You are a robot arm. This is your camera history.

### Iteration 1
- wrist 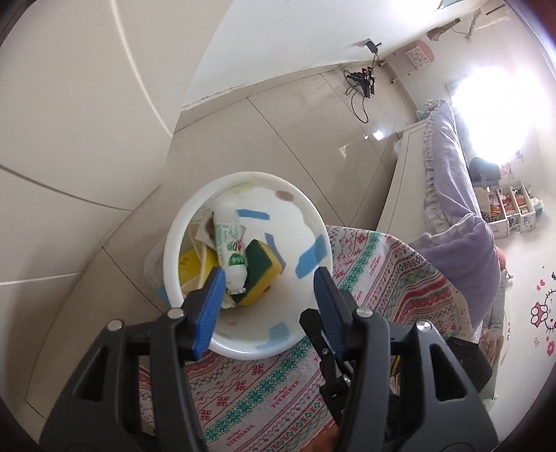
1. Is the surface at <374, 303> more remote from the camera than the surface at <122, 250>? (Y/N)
N

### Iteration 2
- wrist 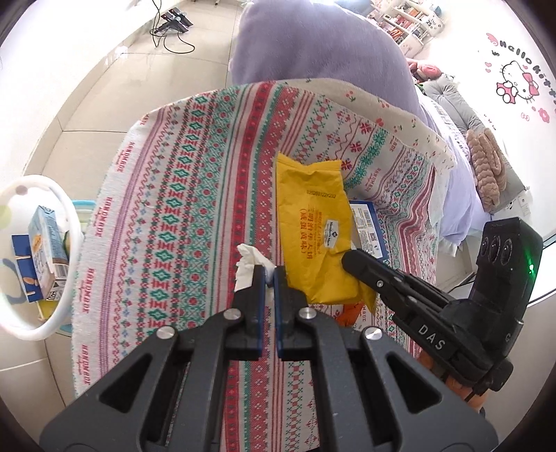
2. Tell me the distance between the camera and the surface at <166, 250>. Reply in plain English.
From the lens, the surface at <166, 250> is about 0.174 m away.
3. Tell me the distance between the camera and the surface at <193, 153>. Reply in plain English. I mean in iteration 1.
The estimated depth of the surface at <193, 153> from the camera is 0.485 m.
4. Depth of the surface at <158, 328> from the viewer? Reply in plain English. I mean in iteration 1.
In camera coordinates, the surface at <158, 328> has a depth of 0.064 m.

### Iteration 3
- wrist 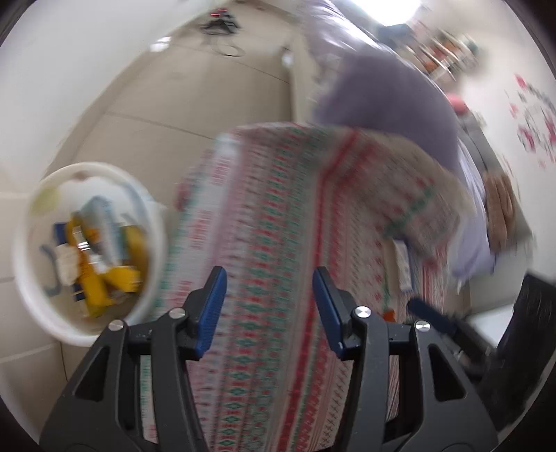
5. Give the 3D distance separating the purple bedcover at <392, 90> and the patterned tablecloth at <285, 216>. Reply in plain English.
The patterned tablecloth at <285, 216> lies at a distance from the purple bedcover at <392, 90> of about 0.198 m.
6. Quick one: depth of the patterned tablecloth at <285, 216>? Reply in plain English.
From the lens, the patterned tablecloth at <285, 216> is about 0.231 m away.
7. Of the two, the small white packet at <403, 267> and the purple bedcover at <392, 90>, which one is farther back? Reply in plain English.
From the camera's viewpoint, the farther of the small white packet at <403, 267> and the purple bedcover at <392, 90> is the small white packet.
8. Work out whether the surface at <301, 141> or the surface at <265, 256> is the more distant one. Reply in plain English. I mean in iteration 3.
Measured from the camera, the farther of the surface at <301, 141> and the surface at <265, 256> is the surface at <301, 141>.
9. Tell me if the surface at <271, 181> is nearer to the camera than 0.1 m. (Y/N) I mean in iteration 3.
N
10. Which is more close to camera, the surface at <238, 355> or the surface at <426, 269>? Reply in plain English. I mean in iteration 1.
Looking at the surface at <238, 355> and the surface at <426, 269>, what sits nearer the lens is the surface at <238, 355>.
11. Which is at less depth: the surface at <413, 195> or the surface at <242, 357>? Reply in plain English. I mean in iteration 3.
Weighing the surface at <413, 195> against the surface at <242, 357> for camera distance, the nearer is the surface at <242, 357>.
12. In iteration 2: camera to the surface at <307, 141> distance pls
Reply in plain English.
As far as I can tell, the surface at <307, 141> is 0.234 m from the camera.
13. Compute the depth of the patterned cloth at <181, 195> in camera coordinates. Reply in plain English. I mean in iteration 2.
From where the picture was taken, the patterned cloth at <181, 195> is about 0.199 m away.
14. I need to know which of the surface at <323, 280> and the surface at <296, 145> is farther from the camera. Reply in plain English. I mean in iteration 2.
Out of the surface at <323, 280> and the surface at <296, 145>, the one further from the camera is the surface at <296, 145>.
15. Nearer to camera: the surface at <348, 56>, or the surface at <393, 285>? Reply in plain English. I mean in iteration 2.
Of the surface at <348, 56> and the surface at <393, 285>, the lower depth value goes to the surface at <393, 285>.
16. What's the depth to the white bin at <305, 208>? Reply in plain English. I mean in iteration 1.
The image puts the white bin at <305, 208> at a depth of 0.226 m.
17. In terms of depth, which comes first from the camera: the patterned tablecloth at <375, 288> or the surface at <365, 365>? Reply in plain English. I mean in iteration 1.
Depth-wise, of the patterned tablecloth at <375, 288> and the surface at <365, 365>, the nearer is the surface at <365, 365>.
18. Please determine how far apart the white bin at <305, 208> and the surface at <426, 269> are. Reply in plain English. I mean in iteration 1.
The white bin at <305, 208> and the surface at <426, 269> sit about 0.239 m from each other.
